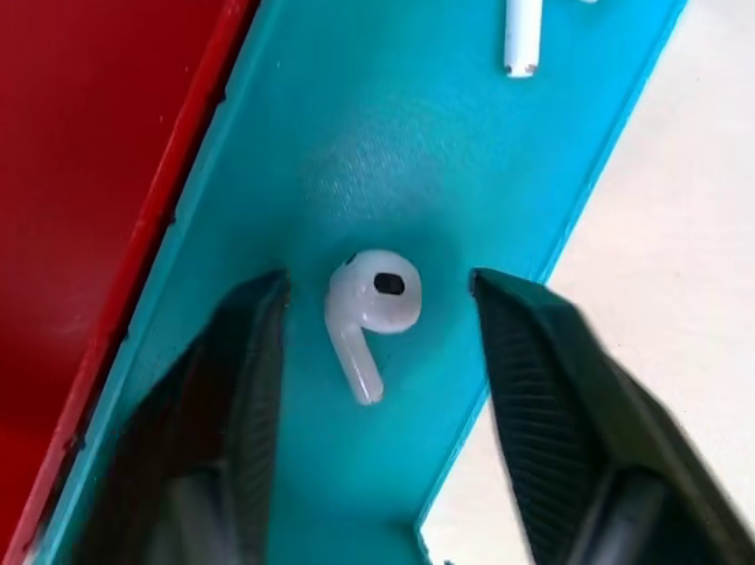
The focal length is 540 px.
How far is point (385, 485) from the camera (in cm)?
12.1
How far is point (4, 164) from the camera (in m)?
0.11
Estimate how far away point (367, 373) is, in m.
0.10
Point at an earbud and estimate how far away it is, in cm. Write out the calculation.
Location: (370, 314)
Opposite edges: (341, 368), (395, 252)
Size in the image = sqrt((395 - 341)^2 + (368 - 252)^2) = 128 px
Real size: about 2.5 cm
Distance = focal length * real size / size in the image = 540 * 2.5 / 128 = 10.5 cm
